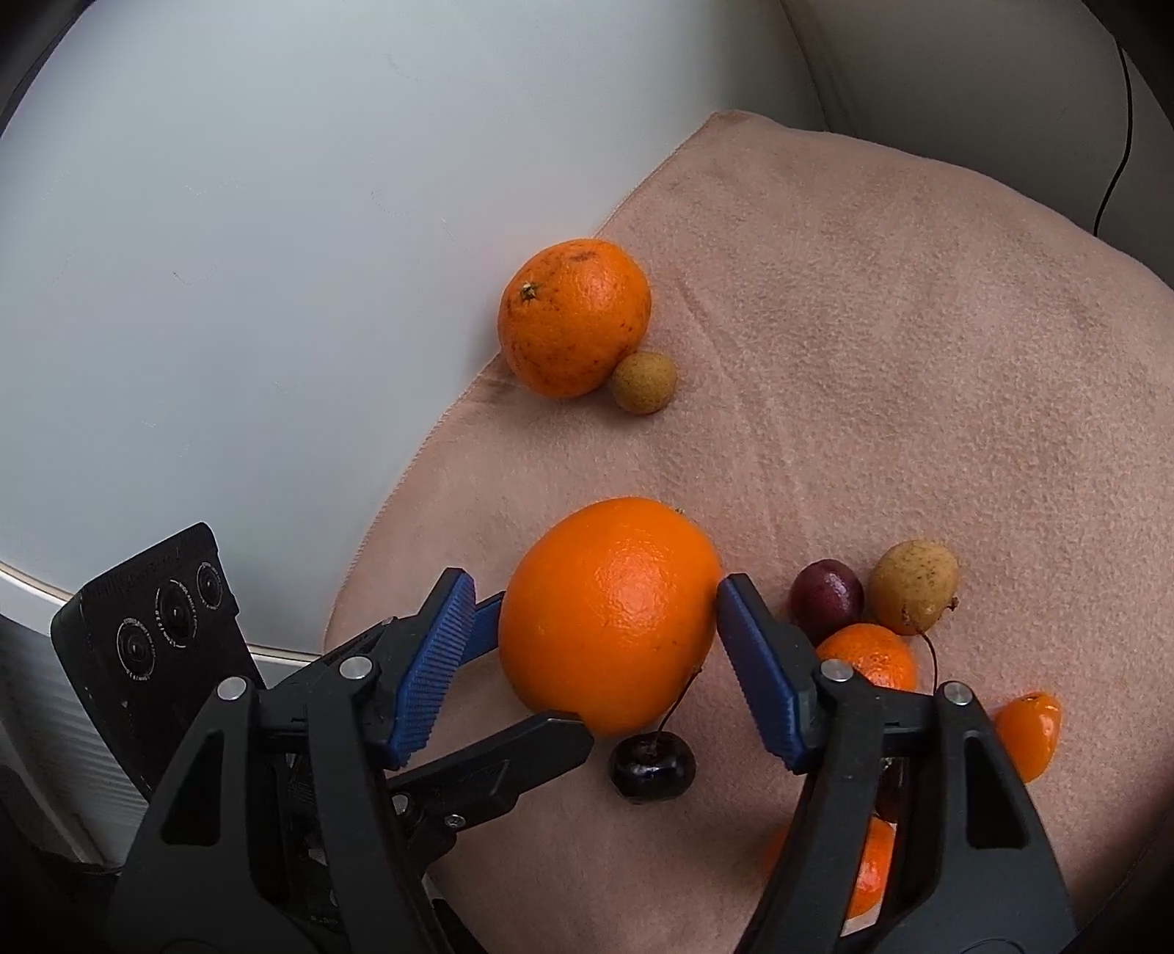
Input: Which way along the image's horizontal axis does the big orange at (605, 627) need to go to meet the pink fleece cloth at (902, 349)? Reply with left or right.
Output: right
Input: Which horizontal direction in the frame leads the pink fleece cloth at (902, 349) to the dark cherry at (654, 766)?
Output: left
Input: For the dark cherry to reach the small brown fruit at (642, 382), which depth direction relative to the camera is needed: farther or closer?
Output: farther
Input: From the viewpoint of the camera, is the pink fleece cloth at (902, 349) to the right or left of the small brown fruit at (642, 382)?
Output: right
